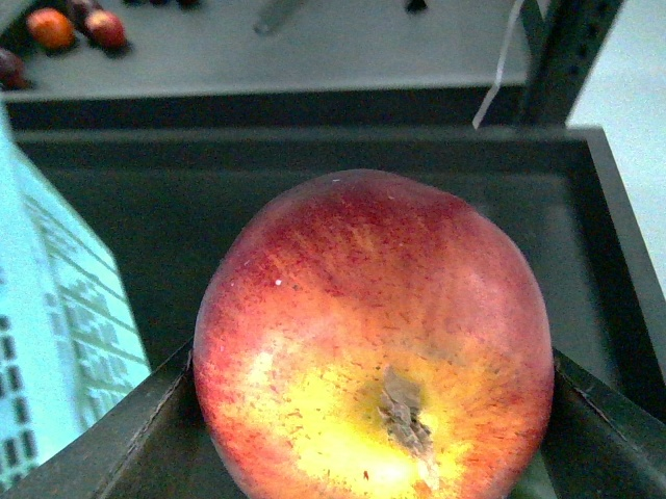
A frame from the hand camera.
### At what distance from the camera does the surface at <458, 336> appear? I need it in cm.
6.3 centimeters

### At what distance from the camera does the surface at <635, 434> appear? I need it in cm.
6.6 centimeters

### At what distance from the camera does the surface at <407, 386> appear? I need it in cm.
6.3 centimeters

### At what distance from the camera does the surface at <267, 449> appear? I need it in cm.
6.6 centimeters

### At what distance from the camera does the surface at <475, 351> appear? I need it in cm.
6.4 centimeters

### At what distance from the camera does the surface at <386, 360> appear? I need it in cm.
6.3 centimeters

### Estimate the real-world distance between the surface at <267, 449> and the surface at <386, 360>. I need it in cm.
2.4 centimeters

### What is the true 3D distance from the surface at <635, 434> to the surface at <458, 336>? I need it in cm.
3.4 centimeters

